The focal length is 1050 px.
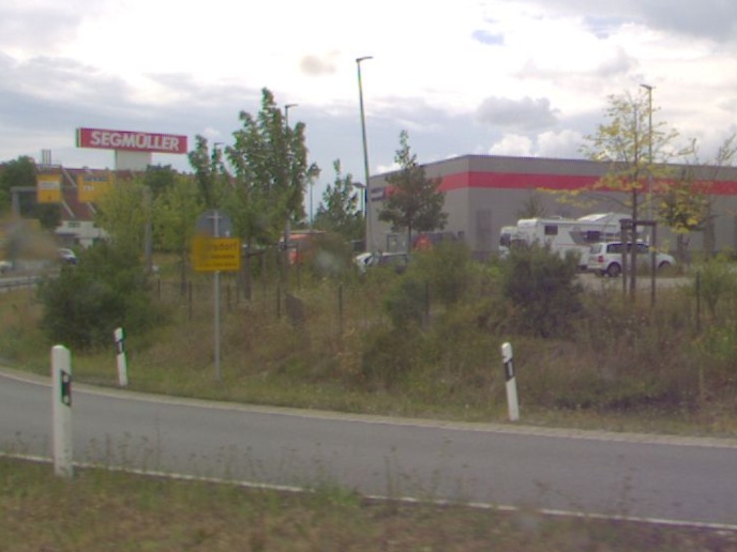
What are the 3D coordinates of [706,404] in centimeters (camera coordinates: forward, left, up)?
(1525, -506, -189)

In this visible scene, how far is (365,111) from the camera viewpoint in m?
36.2

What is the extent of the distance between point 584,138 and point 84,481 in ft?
45.3

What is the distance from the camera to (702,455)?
10.2 metres

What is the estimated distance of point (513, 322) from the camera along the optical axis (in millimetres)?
19871

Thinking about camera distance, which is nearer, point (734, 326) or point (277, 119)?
point (734, 326)

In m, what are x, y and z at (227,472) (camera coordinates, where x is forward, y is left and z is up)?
(9.32, 1.15, -1.60)

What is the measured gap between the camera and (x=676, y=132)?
20.0 meters

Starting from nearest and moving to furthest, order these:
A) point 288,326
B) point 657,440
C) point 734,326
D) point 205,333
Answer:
point 657,440 → point 734,326 → point 288,326 → point 205,333

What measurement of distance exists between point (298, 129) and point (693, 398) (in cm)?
2179

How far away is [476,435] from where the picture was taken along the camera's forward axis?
12.1m

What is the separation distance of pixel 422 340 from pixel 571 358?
3.38 metres

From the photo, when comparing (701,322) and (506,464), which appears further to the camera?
(701,322)

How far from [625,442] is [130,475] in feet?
18.1

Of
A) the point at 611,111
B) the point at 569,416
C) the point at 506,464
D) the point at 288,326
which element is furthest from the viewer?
the point at 288,326

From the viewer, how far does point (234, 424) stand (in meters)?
13.5

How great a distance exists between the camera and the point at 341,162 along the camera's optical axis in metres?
58.4

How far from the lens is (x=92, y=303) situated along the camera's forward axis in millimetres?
31676

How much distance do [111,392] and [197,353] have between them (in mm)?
7568

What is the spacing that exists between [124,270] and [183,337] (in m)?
4.63

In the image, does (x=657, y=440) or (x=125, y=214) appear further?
(x=125, y=214)

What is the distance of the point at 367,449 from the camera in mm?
10970

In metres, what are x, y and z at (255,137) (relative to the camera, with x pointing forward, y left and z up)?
(34.09, 3.37, 4.14)
